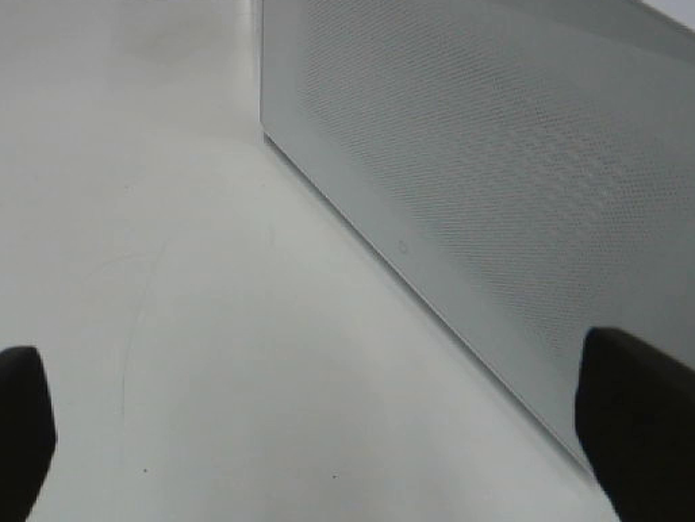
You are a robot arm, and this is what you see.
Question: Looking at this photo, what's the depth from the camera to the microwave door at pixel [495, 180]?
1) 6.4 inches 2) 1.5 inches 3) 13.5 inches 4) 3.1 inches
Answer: 3

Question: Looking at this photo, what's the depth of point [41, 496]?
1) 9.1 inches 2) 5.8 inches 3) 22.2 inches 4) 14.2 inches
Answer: 4

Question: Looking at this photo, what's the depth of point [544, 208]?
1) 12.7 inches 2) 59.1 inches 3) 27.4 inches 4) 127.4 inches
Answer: 1

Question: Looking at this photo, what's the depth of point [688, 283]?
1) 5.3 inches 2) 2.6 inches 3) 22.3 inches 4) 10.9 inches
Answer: 4

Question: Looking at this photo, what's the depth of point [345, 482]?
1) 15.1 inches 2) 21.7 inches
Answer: 1

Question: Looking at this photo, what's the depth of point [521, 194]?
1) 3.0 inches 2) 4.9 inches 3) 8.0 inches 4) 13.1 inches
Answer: 4

